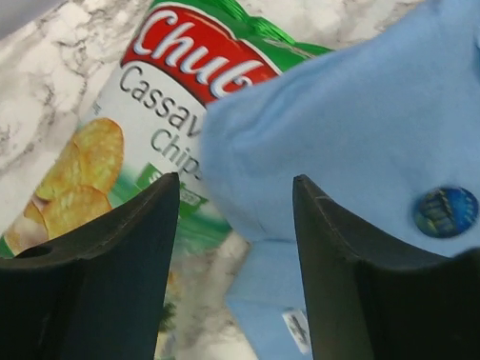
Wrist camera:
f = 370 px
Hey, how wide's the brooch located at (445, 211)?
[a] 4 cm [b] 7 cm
a
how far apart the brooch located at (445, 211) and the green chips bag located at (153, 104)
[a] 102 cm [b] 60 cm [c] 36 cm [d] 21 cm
d
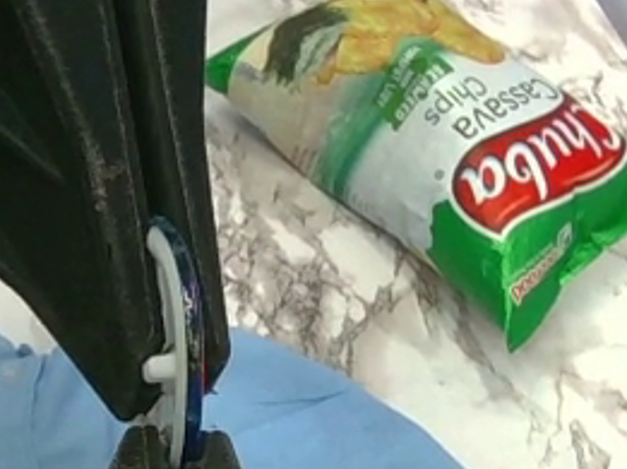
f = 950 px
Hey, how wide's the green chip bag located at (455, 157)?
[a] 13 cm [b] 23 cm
a
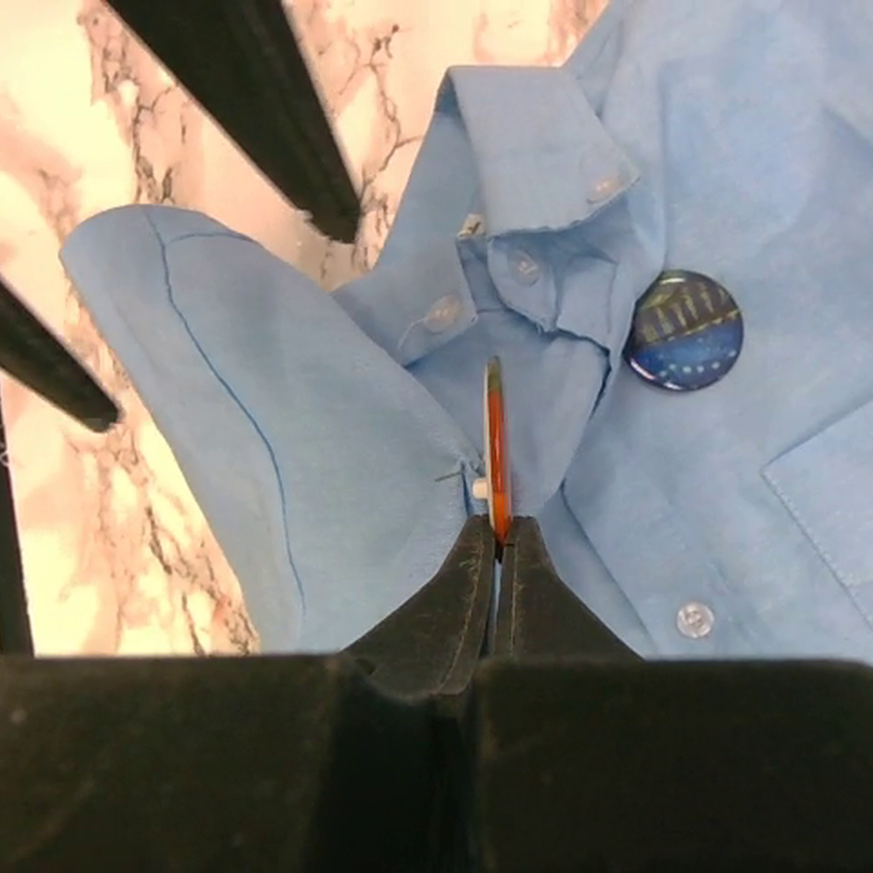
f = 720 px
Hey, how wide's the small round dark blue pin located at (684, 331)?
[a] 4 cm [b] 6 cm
a
